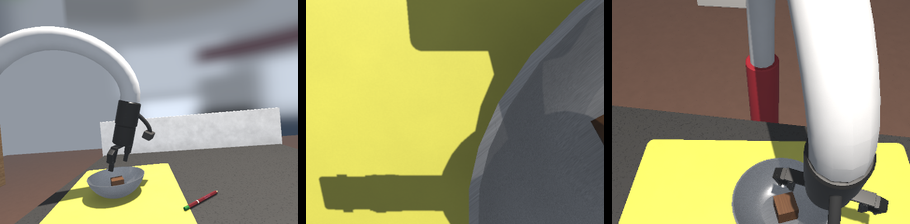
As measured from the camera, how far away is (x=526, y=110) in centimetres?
13.1

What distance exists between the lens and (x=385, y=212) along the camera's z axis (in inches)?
7.22

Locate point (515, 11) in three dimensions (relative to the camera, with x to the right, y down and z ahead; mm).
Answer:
(22, -37, 140)

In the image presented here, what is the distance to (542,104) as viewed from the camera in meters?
0.140

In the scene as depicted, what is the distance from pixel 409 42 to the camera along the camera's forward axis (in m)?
0.145

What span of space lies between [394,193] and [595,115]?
96mm

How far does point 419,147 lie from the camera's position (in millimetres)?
166

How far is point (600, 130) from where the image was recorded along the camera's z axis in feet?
0.487

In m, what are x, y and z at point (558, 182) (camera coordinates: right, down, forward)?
(0.045, 0.031, 0.165)

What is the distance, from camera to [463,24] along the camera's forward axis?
142 millimetres

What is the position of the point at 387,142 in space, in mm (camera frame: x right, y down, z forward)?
(-29, 13, 165)

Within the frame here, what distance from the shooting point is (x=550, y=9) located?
0.140 m

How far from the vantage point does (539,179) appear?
0.158 meters
